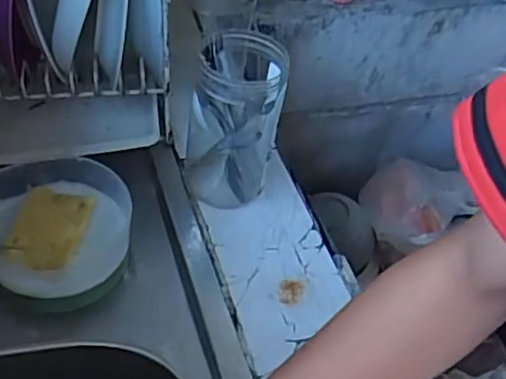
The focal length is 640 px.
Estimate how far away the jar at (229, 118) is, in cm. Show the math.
Endpoints: (254, 30), (215, 208)
True size ~ 18.7 cm
Size in pixels = sqrt((254 - 215)**2 + (208 - 30)**2) = 182 px
Depth = focal length * true size / size in pixels = 640 * 18.7 / 182 = 65.8 cm
